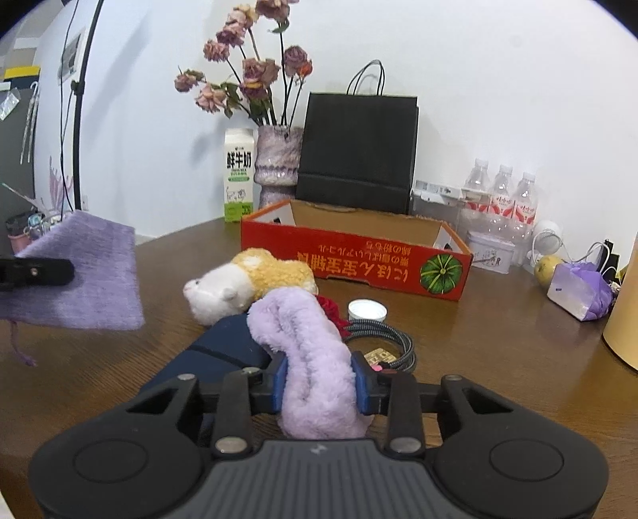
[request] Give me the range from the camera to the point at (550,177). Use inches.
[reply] The camera is 20.3 inches from the point at (550,177).
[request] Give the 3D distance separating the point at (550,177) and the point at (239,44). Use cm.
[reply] ~77.1 centimeters
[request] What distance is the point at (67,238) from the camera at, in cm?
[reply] The point at (67,238) sits about 16.1 centimeters away.
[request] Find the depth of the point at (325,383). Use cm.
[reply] About 10.8 centimeters from the camera.
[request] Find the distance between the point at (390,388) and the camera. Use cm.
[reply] 8.8 centimeters.
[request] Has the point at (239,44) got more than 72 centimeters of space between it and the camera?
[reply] no
